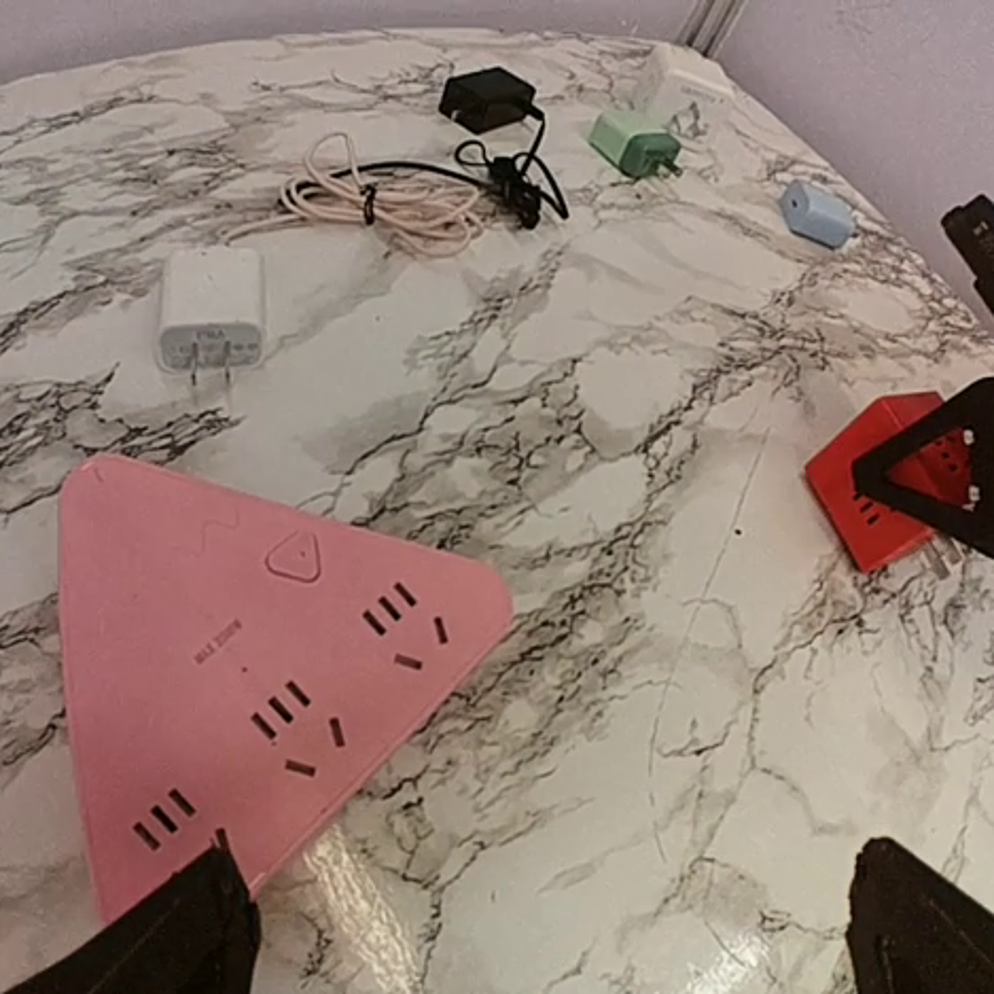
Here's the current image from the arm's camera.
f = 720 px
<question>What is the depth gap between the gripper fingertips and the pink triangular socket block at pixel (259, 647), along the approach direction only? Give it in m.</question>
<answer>0.082</answer>
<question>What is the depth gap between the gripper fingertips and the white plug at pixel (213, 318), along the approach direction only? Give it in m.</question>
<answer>0.179</answer>
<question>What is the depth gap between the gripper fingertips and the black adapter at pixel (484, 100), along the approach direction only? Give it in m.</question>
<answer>0.380</answer>
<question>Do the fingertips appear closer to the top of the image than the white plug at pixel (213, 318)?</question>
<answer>no</answer>
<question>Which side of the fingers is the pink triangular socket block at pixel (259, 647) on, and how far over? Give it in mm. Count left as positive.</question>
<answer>74</answer>
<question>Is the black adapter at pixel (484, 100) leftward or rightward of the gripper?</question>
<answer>left</answer>
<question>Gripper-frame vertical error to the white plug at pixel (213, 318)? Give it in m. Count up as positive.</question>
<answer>0.057</answer>
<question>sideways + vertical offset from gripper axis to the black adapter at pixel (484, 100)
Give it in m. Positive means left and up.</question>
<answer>0.037, 0.158</answer>
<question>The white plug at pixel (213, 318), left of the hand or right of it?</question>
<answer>left</answer>
